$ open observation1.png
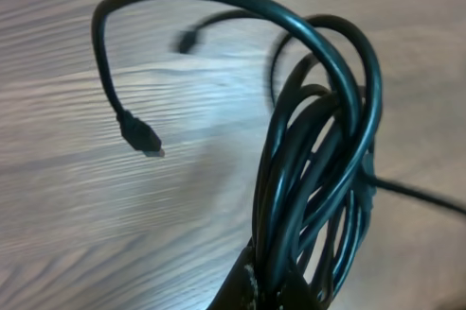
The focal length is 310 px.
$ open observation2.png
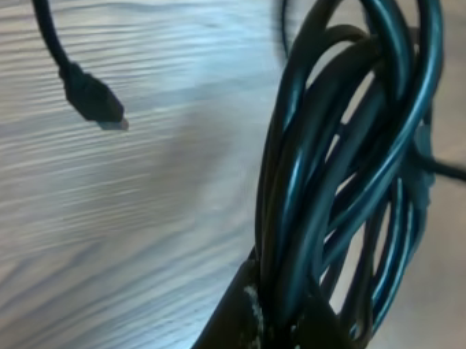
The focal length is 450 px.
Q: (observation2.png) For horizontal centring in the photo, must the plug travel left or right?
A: Right.
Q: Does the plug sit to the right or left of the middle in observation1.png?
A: Left.
